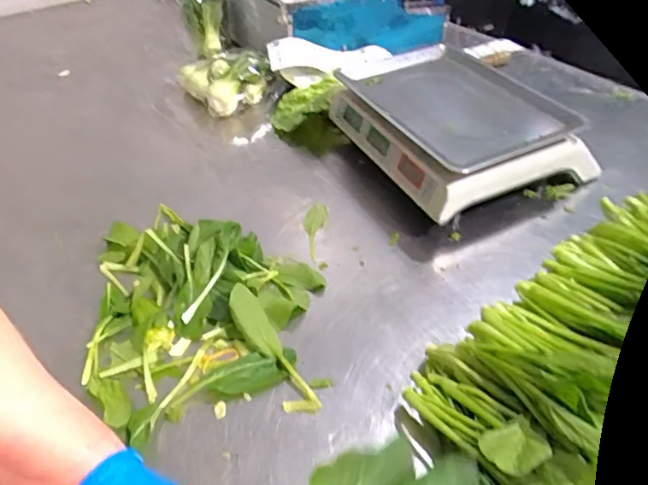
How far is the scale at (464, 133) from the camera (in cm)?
79.0
